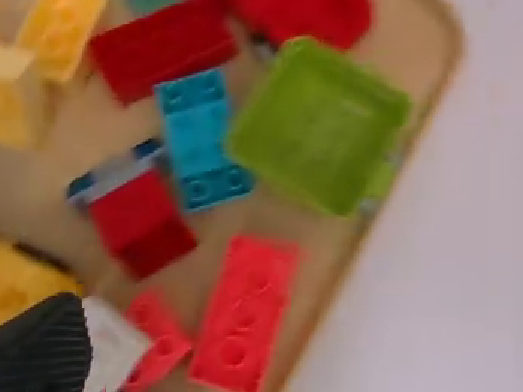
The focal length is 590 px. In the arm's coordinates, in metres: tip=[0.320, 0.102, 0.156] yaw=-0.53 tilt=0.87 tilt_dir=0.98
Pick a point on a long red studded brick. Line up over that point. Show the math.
Long red studded brick: pixel (248, 314)
Spot straight below the gripper: (308, 348)
Gap right in the image ≈ -0.027 m
Gap up in the image ≈ 0.013 m
Image right, in the arm's axes = (cos(yaw), sin(yaw)) = (cos(-0.53), sin(-0.53)) = (0.863, -0.506)
Image up, in the arm's axes = (-sin(yaw), cos(yaw)) = (0.506, 0.863)
Move = gap right × image right + gap up × image up = -0.027 × (0.863, -0.506) + 0.013 × (0.506, 0.863) = (-0.017, 0.025) m
New position = tip + move = (0.320, 0.102) + (-0.017, 0.025) = (0.303, 0.127) m
Length of the move = √((-0.017)² + 0.025²) = 0.030 m
Lined up before the move (within 0.02 m)? 0.030 ≥ 0.02, so no
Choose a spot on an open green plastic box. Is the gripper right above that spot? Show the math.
Open green plastic box: pixel (319, 127)
Spot straight below the gripper: (308, 348)
Gap right in the image ≈ 0.003 m
Gap up in the image ≈ 0.096 m
Image right, in the arm's axes = (cos(yaw), sin(yaw)) = (cos(-0.53), sin(-0.53)) = (0.863, -0.506)
Image up, in the arm's axes = (-sin(yaw), cos(yaw)) = (0.506, 0.863)
Move = gap right × image right + gap up × image up = 0.003 × (0.863, -0.506) + 0.096 × (0.506, 0.863) = (0.051, 0.081) m
New position = tip + move = (0.320, 0.102) + (0.051, 0.081) = (0.371, 0.183) m
Length of the move = √(0.051² + 0.081²) = 0.096 m
Lined up (within 0.02 m)? 0.096 ≥ 0.02, so no
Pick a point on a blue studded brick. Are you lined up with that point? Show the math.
Blue studded brick: pixel (199, 138)
Spot straight below the gripper: (308, 348)
Gap right in the image ≈ -0.054 m
Gap up in the image ≈ 0.091 m
Image right, in the arm's axes = (cos(yaw), sin(yaw)) = (cos(-0.53), sin(-0.53)) = (0.863, -0.506)
Image up, in the arm's axes = (-sin(yaw), cos(yaw)) = (0.506, 0.863)
Move = gap right × image right + gap up × image up = -0.054 × (0.863, -0.506) + 0.091 × (0.506, 0.863) = (-0.001, 0.106) m
New position = tip + move = (0.320, 0.102) + (-0.001, 0.106) = (0.319, 0.208) m
Length of the move = √((-0.001)² + 0.106²) = 0.106 m
Lined up (within 0.02 m)? 0.106 ≥ 0.02, so no
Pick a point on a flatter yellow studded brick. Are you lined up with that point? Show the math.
Flatter yellow studded brick: pixel (62, 29)
Spot straight below the gripper: (308, 348)
Gap right in the image ≈ -0.127 m
Gap up in the image ≈ 0.147 m
Image right, in the arm's axes = (cos(yaw), sin(yaw)) = (cos(-0.53), sin(-0.53)) = (0.863, -0.506)
Image up, in the arm's axes = (-sin(yaw), cos(yaw)) = (0.506, 0.863)
Move = gap right × image right + gap up × image up = -0.127 × (0.863, -0.506) + 0.147 × (0.506, 0.863) = (-0.035, 0.191) m
New position = tip + move = (0.320, 0.102) + (-0.035, 0.191) = (0.285, 0.293) m
Length of the move = √((-0.035)² + 0.191²) = 0.194 m
Lined up (within 0.02 m)? 0.194 ≥ 0.02, so no
